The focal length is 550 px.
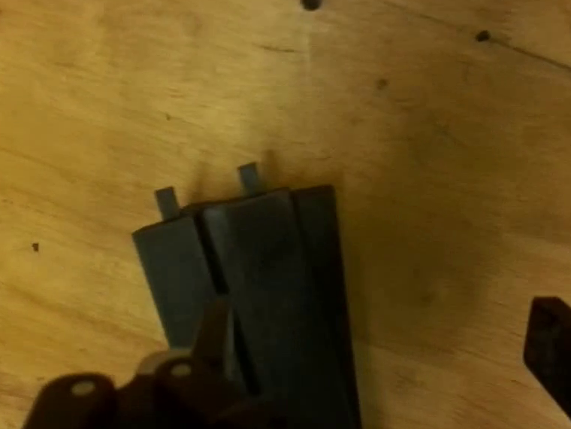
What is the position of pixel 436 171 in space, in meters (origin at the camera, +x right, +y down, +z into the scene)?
(0.071, -0.020, 0.261)

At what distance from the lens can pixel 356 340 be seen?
27.8 centimetres

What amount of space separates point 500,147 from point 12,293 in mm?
253

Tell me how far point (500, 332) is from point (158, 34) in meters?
0.22

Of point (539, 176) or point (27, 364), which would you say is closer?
point (539, 176)

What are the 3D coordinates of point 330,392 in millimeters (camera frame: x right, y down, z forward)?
(19, 76, 232)

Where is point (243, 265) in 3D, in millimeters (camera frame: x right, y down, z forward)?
(-17, 20, 220)

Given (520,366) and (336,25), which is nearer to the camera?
(336,25)

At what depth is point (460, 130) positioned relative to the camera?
257mm

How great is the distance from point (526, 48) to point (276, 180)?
126 mm

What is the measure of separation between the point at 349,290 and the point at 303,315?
55 millimetres

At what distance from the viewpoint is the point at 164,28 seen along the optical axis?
10.10 inches

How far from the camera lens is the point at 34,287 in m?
0.28

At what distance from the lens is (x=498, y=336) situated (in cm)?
27.4

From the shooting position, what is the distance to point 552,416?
27.9cm

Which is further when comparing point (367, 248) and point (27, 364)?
point (27, 364)

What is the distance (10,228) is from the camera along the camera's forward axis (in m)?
0.28

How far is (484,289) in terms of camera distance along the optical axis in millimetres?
270

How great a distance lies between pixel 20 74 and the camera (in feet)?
0.86

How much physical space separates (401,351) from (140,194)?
0.15 m

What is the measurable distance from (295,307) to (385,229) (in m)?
0.07
